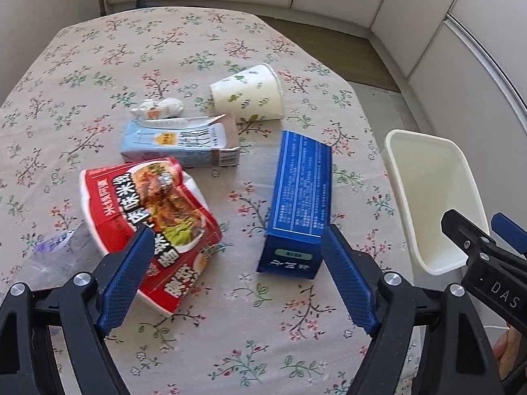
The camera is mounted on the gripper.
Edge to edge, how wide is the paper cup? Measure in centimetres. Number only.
8.1
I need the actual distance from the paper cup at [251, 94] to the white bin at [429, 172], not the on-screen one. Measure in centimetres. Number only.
39.5
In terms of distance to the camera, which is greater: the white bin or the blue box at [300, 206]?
white bin
